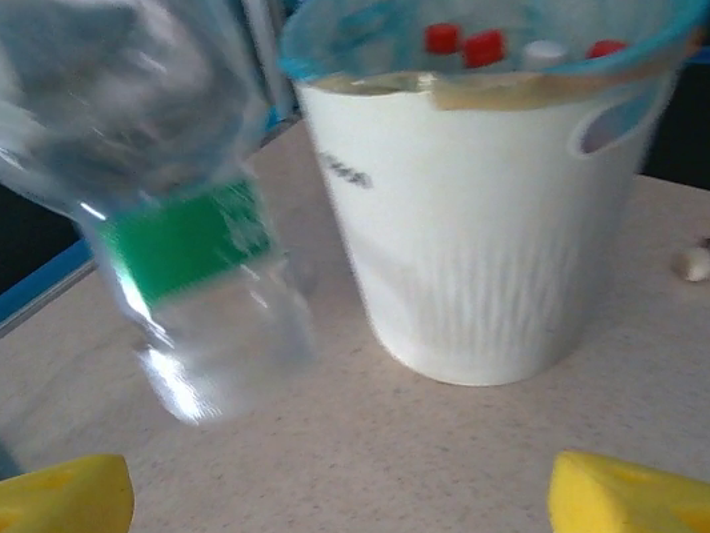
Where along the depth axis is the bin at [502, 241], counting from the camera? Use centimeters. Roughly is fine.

34

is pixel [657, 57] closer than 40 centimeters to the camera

yes

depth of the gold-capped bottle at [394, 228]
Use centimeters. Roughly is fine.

no gold-capped bottle in this image

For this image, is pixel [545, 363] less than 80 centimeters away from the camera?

yes

